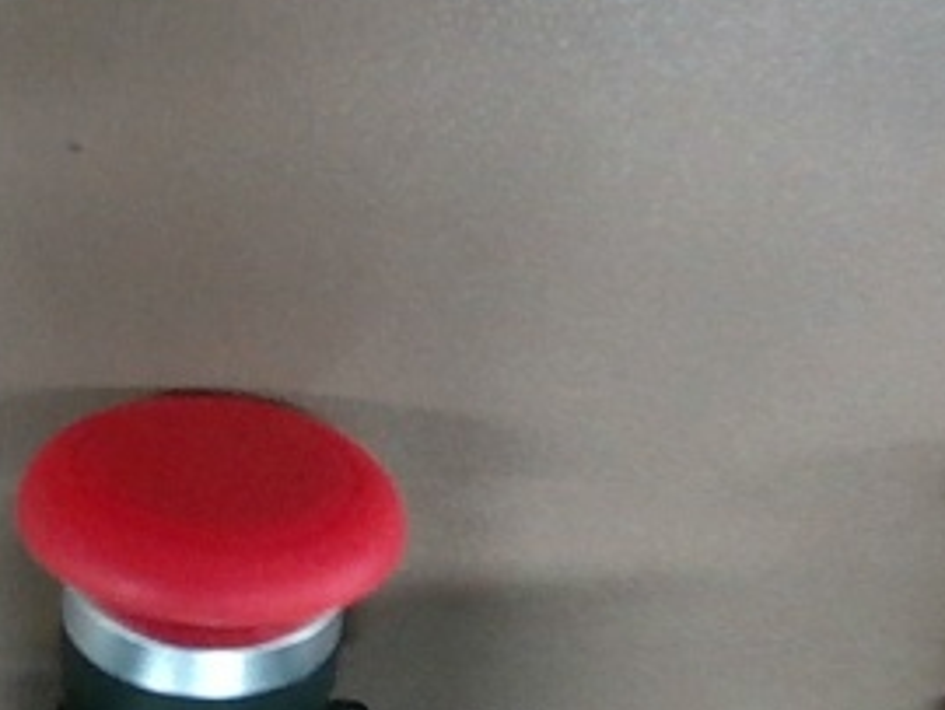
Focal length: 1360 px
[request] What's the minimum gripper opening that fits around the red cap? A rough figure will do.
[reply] 0.04 m
